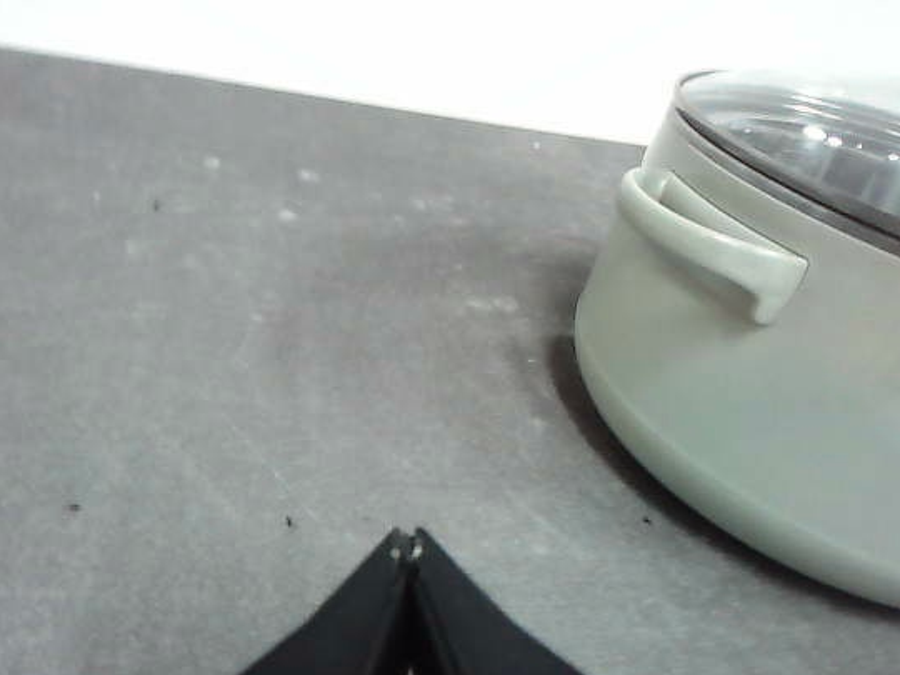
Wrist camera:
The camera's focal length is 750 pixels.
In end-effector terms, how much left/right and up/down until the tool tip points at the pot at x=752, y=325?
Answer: Move 115 millimeters right and 6 millimeters up.
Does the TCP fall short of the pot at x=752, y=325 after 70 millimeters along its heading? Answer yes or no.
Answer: yes
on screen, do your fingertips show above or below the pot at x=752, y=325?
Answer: In the image, the fingertips are below the pot at x=752, y=325.
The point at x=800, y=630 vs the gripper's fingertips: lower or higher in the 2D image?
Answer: The point at x=800, y=630 is lower in the 2D image.
